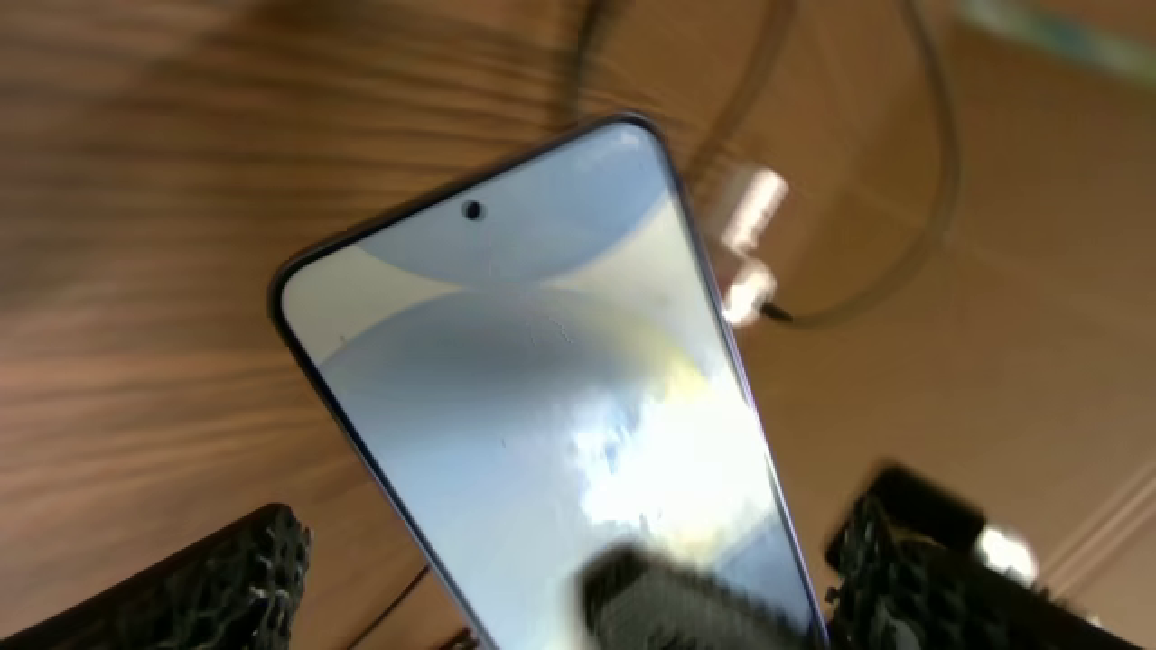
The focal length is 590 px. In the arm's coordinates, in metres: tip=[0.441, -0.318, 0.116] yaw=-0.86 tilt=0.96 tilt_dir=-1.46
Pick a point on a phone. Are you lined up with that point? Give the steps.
Phone: pixel (555, 452)
Going straight down, the gripper lands at: (432, 409)
Error right in the image ≈ 0.014 m
Error up in the image ≈ -0.016 m
Image right, in the arm's axes = (cos(yaw), sin(yaw)) = (cos(-0.86), sin(-0.86)) = (0.652, -0.758)
Image up, in the arm's axes = (-sin(yaw), cos(yaw)) = (0.758, 0.652)
Move = error right × image right + error up × image up = 0.014 × (0.652, -0.758) + (-0.016) × (0.758, 0.652) = (-0.003, -0.021) m
Goal = tip + move = (0.441, -0.318) + (-0.003, -0.021) = (0.438, -0.339) m
Length of the move = √((-0.003)² + (-0.021)²) = 0.021 m
Lined up (within 0.02 m)? 0.021 ≥ 0.02, so no
